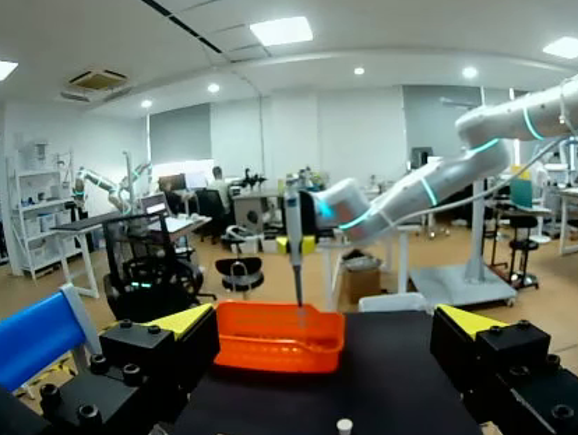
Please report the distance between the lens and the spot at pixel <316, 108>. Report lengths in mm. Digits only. 5042
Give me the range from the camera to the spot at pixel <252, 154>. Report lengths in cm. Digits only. 546.1
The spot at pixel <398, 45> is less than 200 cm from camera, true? no
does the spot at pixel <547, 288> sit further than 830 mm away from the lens yes
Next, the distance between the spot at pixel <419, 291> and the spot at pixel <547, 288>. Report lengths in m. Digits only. 1.270
